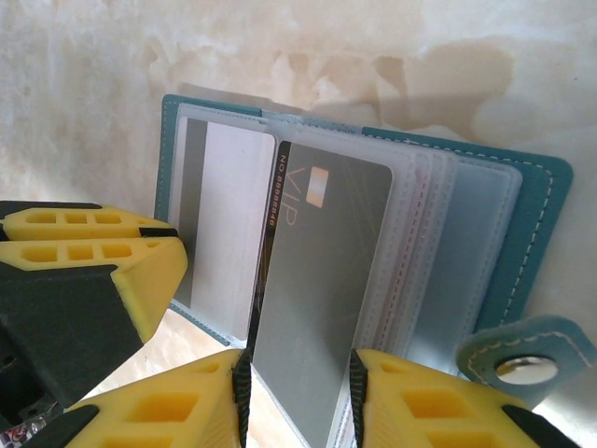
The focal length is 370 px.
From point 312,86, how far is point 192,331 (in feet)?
0.43

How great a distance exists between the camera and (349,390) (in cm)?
10.4

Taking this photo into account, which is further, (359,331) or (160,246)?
(160,246)

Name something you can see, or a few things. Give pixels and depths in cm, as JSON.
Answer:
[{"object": "open teal folding wallet", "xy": [541, 225], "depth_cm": 9.3}, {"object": "marbled bench", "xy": [94, 76], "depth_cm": 22.2}, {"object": "grey plastic VIP card", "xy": [322, 281], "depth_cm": 11.1}]

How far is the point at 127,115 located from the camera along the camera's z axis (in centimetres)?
20.5

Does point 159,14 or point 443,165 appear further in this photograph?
point 159,14

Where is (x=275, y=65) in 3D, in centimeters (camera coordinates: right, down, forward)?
(-0.9, -6.2, 14.0)

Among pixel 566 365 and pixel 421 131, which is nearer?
pixel 566 365

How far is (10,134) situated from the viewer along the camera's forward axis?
31.6 cm

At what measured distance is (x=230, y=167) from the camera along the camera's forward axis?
0.14m

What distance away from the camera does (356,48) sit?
120 millimetres

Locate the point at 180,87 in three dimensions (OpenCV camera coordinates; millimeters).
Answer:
(-57, -67, 175)

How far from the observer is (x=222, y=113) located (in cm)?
14.4

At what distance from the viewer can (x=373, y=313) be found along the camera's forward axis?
0.326 ft

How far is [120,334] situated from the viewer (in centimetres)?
13.2

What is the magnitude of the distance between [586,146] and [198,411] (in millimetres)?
104

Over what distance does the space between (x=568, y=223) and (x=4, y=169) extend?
0.42 meters

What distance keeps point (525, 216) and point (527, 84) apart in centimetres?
3.4
